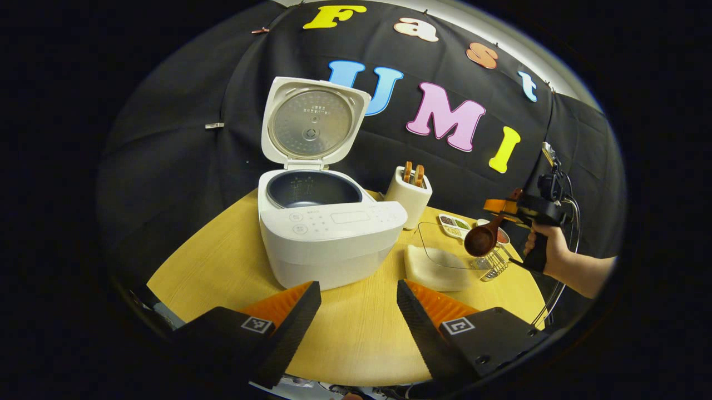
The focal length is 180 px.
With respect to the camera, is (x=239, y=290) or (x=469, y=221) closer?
(x=239, y=290)

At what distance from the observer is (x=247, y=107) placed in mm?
585

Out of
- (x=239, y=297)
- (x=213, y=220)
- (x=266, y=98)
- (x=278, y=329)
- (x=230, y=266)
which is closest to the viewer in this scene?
(x=278, y=329)

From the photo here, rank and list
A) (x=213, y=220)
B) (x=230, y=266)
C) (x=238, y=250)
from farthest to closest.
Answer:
1. (x=213, y=220)
2. (x=238, y=250)
3. (x=230, y=266)

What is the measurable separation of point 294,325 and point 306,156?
40.9 centimetres

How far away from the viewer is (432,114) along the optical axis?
0.62m

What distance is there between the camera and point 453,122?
2.049ft

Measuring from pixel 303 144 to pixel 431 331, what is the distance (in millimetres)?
439

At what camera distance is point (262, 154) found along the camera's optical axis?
72.2 centimetres

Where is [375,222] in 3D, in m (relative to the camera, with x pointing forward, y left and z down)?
(0.238, -0.023, 0.029)

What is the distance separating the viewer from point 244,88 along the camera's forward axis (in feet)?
1.72

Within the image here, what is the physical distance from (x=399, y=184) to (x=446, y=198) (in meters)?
0.45

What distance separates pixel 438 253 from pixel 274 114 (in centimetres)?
56.5

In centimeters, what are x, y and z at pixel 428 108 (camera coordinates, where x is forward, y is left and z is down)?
(60.8, -29.7, -45.8)

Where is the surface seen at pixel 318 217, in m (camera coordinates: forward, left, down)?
(0.216, 0.049, 0.019)

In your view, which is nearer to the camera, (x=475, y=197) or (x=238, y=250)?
(x=238, y=250)

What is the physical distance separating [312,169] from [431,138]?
547 millimetres

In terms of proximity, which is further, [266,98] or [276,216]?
[266,98]

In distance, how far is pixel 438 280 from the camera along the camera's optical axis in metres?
0.34

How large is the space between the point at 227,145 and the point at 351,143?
661 mm

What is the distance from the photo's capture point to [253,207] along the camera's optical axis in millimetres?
464

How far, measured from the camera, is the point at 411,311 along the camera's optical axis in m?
0.10

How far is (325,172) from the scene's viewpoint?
433 millimetres
